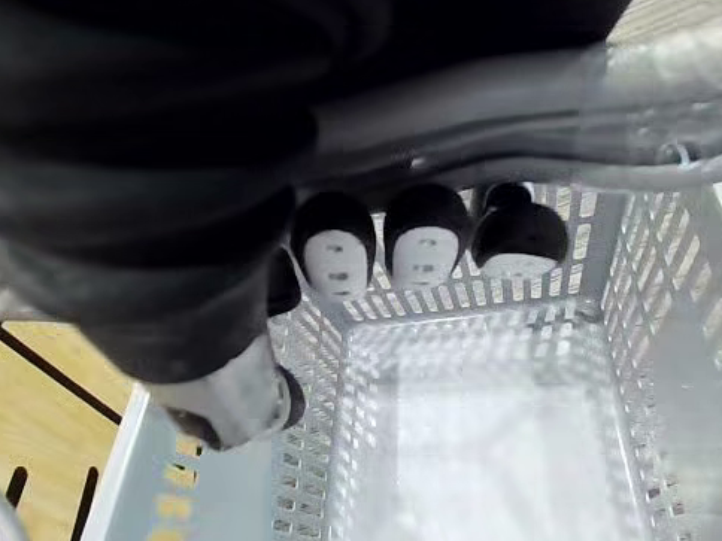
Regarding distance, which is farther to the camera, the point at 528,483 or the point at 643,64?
the point at 528,483

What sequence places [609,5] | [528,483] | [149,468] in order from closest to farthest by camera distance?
[609,5]
[149,468]
[528,483]

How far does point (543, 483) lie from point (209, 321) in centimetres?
32.5

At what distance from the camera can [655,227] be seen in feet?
0.773

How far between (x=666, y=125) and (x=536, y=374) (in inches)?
12.41

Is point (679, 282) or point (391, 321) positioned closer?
point (679, 282)

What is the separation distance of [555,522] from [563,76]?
0.319 meters

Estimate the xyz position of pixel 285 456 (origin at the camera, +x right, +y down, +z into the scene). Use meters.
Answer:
(-0.052, 0.128, 0.299)

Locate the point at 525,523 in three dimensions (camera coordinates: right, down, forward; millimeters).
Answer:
(113, 174, 305)

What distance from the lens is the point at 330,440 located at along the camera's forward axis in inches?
14.37

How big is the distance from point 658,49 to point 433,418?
33.0cm

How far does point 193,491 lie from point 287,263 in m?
0.175

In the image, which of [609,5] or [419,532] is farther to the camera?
[419,532]

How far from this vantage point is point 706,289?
0.184 m

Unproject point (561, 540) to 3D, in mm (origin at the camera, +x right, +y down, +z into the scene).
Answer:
(132, 178, 294)

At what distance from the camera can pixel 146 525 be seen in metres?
0.190

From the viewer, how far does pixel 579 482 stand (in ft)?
1.014

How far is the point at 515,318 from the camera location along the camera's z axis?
38.6cm

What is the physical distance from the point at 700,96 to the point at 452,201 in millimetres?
39

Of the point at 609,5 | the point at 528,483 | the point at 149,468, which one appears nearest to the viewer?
the point at 609,5

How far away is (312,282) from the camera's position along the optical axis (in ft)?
0.324

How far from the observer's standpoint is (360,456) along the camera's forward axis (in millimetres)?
360

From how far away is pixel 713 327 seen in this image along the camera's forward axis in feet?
0.603
